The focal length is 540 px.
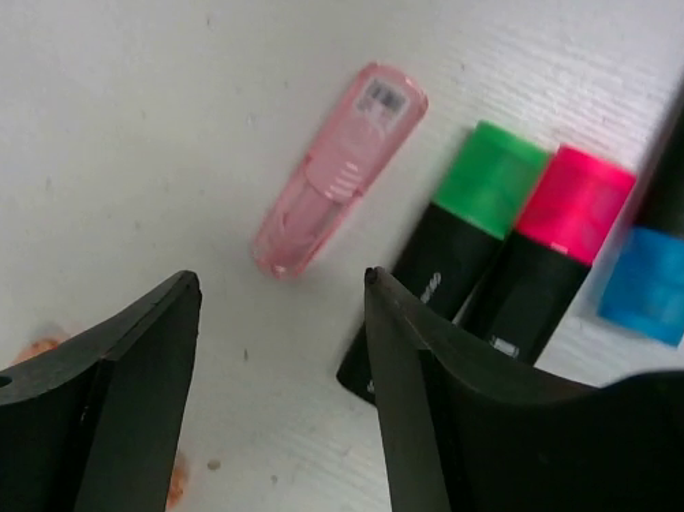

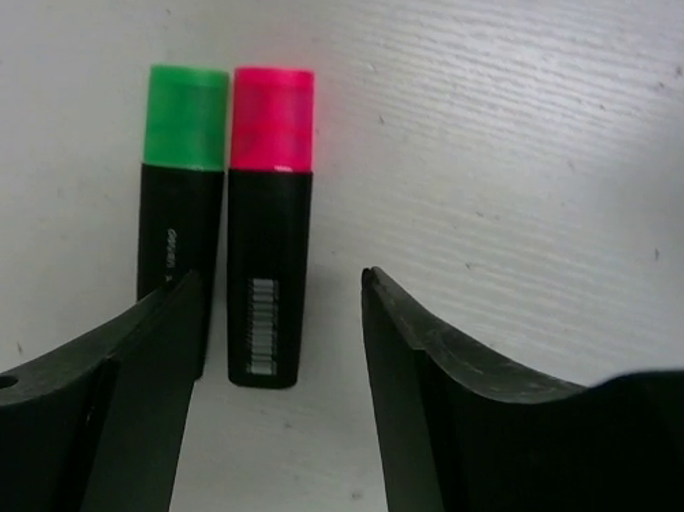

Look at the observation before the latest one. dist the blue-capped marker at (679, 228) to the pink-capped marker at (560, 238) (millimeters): 36
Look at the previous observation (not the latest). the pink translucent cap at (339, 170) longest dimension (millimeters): 86
